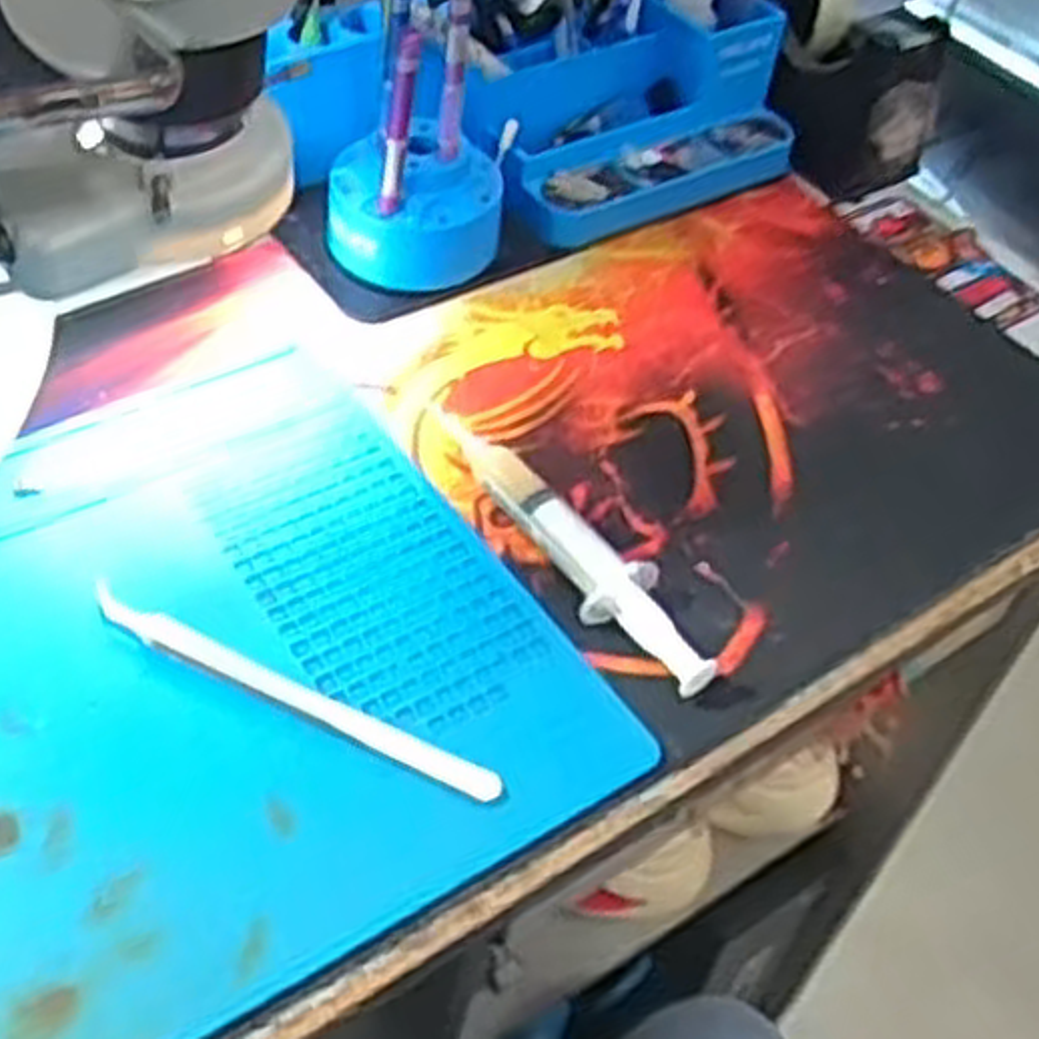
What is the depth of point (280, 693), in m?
0.463
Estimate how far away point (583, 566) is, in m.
0.510
